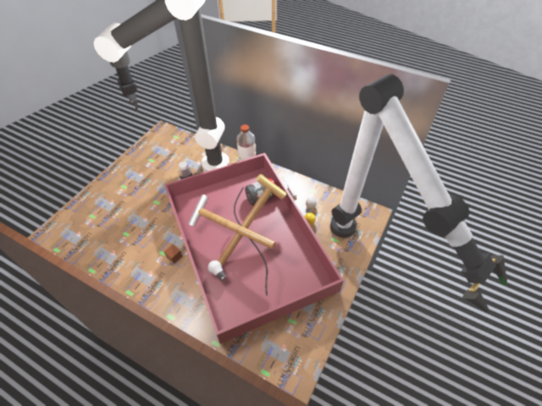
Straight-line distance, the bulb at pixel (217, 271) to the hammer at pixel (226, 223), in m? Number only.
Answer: 0.15
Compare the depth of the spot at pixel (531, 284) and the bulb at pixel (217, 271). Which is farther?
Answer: spot at pixel (531, 284)
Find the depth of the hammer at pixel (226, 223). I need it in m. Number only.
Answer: 1.21
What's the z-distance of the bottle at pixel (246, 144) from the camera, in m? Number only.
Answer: 1.42
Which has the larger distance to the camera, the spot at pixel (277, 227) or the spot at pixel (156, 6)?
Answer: spot at pixel (277, 227)
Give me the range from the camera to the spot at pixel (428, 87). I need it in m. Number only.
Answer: 1.22
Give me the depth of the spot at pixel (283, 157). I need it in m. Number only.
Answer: 1.83
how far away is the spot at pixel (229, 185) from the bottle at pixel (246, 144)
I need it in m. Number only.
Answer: 0.17
